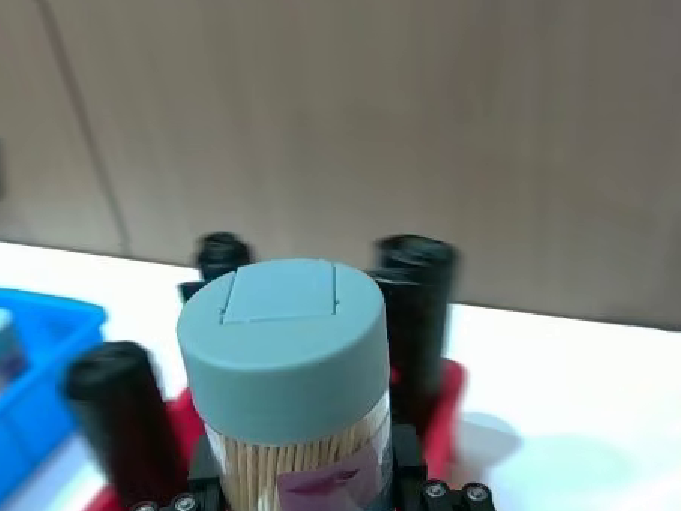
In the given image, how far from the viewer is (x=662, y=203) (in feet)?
1.48

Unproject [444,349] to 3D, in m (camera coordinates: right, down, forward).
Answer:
(0.059, 0.054, 0.344)

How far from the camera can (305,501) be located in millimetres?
125

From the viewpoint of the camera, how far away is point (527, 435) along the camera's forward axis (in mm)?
421

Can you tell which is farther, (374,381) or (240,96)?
(240,96)

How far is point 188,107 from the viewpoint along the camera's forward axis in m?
0.57

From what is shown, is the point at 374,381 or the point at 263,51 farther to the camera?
the point at 263,51

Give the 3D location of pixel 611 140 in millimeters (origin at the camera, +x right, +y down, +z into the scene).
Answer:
(194, -83, 441)

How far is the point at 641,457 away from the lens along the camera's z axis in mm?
395

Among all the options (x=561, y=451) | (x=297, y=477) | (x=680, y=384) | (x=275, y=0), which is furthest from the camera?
(x=275, y=0)

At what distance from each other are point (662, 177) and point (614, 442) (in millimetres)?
191

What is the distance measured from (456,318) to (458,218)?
0.309ft

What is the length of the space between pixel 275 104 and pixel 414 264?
10.68 inches

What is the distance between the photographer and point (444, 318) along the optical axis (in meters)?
0.33

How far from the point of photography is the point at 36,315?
518 mm

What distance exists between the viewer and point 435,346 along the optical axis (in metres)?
0.34

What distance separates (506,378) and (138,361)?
0.30 metres

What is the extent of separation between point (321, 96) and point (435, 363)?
0.27 meters

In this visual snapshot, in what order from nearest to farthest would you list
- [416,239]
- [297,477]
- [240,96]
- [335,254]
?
[297,477] → [416,239] → [240,96] → [335,254]

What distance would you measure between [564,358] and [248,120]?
343 millimetres

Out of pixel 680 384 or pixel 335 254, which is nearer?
pixel 680 384

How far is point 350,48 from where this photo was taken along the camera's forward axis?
1.564ft

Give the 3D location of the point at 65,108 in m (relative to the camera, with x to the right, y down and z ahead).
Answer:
(-0.303, -0.162, 0.629)
